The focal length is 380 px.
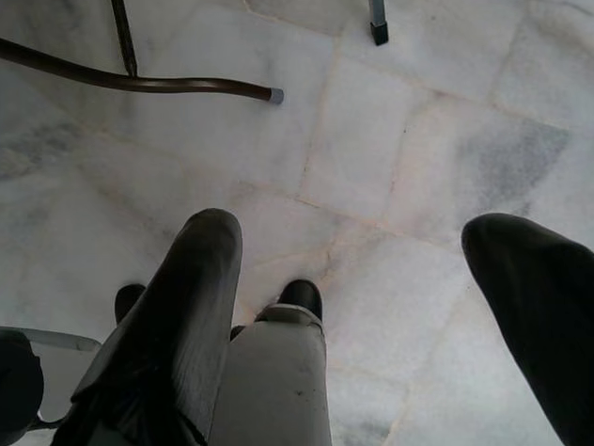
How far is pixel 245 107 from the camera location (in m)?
0.635

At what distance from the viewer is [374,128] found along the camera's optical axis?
0.617 m

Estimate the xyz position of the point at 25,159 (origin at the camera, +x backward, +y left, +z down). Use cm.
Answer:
(-66.2, 47.0, -11.0)

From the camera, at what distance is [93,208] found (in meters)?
0.648

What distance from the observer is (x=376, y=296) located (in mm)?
603

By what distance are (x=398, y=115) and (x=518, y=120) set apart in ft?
0.625

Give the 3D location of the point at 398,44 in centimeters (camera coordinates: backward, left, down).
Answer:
(-62.1, -16.6, -29.2)

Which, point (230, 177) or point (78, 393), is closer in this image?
point (78, 393)

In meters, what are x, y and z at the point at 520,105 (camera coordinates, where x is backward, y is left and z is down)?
(-0.606, -0.358, -0.188)

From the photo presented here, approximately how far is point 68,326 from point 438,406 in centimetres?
61.4

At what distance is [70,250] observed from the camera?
0.648m

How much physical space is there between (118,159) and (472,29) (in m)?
0.626

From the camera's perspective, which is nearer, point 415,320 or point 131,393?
point 131,393

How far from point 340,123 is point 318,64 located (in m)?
0.107

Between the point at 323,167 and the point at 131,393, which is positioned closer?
the point at 131,393

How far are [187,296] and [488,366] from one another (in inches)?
25.25

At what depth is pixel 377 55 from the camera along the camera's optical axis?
62.2 centimetres

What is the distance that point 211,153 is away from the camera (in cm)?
63.6

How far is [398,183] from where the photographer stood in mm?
610

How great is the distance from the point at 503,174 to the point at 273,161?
0.366 meters

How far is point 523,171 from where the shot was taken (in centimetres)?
60.0
